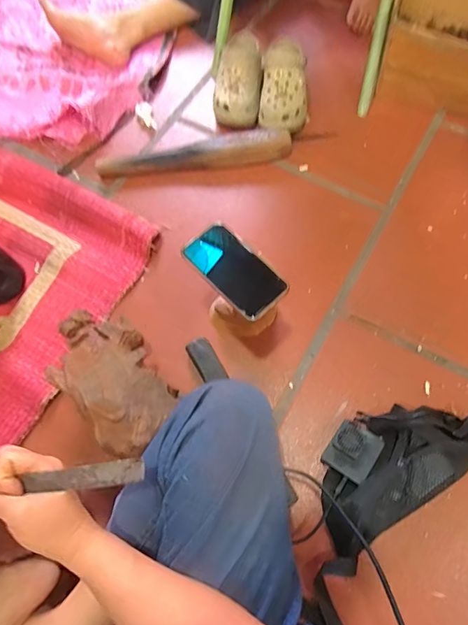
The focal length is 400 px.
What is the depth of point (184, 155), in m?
0.79
